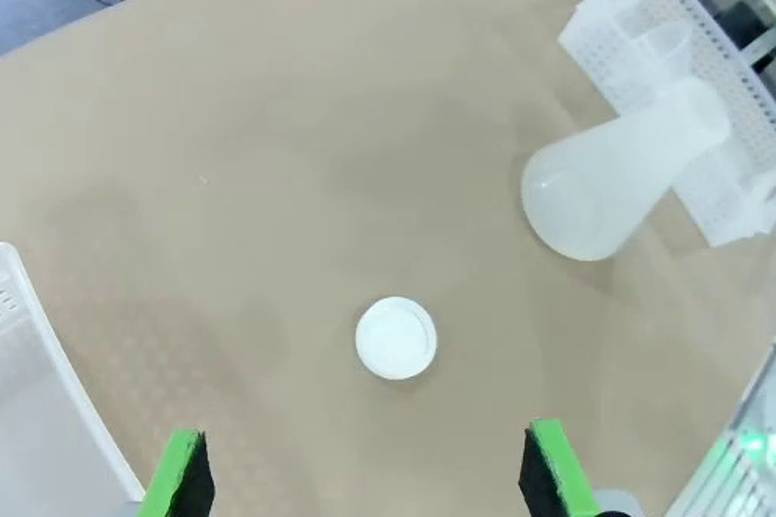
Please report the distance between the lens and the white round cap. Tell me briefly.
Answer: The camera is separated from the white round cap by 36.4cm.
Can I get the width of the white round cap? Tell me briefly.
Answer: Edge to edge, the white round cap spans 5.5cm.
